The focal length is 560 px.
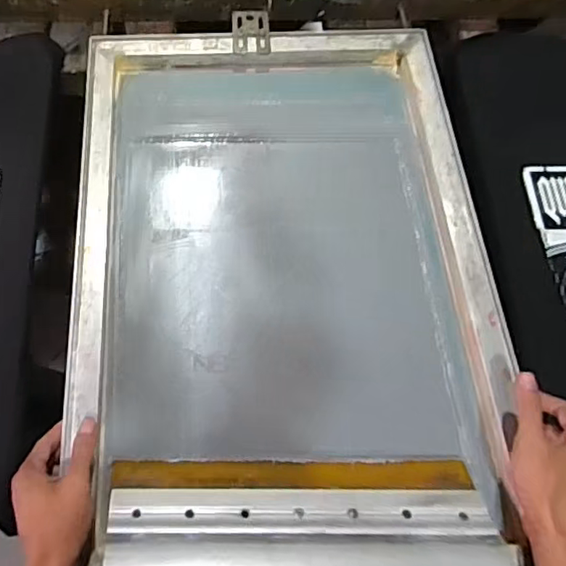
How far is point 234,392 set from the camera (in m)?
0.629

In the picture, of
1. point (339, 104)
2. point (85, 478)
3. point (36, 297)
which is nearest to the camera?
point (85, 478)

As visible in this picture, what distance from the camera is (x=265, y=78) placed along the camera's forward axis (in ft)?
2.536

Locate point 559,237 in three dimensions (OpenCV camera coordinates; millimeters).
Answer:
(326, -60, 753)

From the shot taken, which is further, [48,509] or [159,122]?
[159,122]

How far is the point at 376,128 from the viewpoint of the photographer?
765 millimetres

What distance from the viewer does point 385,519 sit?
558mm

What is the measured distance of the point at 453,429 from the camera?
633 millimetres

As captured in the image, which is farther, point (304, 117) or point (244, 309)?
point (304, 117)

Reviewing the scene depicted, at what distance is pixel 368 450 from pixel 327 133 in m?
0.399

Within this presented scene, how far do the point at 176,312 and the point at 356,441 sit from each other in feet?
0.777

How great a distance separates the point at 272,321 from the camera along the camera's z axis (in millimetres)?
660

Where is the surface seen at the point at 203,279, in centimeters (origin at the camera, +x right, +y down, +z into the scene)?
(-9.7, -0.5, 65.9)

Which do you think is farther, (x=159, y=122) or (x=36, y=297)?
(x=159, y=122)

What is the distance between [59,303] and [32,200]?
13.9 cm

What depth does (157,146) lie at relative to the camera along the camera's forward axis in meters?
0.706

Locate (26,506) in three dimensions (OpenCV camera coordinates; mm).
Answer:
(-224, 194, 471)

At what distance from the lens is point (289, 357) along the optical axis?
2.141 feet

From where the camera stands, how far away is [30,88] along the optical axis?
2.313 feet

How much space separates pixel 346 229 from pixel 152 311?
0.847ft

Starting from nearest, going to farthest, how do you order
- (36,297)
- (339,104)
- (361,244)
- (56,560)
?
1. (56,560)
2. (36,297)
3. (361,244)
4. (339,104)

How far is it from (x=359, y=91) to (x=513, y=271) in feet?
3.171

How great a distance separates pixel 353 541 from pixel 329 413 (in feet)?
0.440
